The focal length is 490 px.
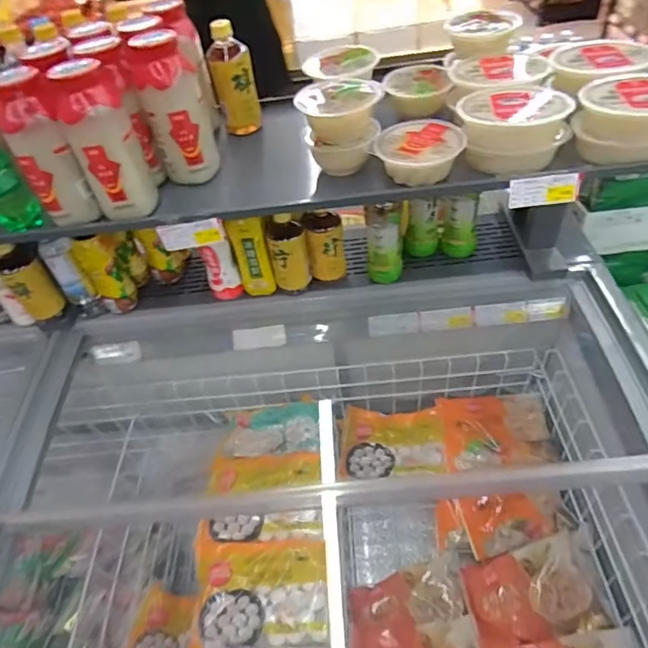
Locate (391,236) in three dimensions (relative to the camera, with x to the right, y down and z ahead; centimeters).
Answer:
(11.6, -15.2, 84.9)

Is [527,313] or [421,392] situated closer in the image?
[527,313]

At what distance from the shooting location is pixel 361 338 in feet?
3.260

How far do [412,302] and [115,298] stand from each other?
22.09 inches

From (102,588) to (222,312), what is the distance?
77.0cm

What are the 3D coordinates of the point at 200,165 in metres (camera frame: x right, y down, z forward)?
(-0.190, -0.245, 0.760)

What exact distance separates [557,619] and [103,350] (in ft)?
3.072

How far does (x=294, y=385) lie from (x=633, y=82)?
74.6 cm

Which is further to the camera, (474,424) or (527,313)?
(474,424)

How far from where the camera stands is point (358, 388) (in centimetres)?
103.6

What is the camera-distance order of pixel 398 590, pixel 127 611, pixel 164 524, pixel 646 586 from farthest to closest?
pixel 164 524 → pixel 127 611 → pixel 398 590 → pixel 646 586

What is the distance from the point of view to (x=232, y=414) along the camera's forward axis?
1.075 m

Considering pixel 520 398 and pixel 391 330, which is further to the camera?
pixel 520 398

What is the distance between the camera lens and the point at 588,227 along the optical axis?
1096 millimetres

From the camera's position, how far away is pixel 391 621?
859 mm

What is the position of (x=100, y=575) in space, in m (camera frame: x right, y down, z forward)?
(-0.537, 0.606, 1.186)

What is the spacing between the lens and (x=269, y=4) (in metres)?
2.412

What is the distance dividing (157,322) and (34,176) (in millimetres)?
384

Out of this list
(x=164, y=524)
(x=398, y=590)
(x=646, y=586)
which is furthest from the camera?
(x=164, y=524)

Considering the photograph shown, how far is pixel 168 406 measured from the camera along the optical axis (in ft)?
3.390

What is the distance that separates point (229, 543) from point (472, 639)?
0.422m

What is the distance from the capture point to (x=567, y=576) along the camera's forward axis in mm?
808

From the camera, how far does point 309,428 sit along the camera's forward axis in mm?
960
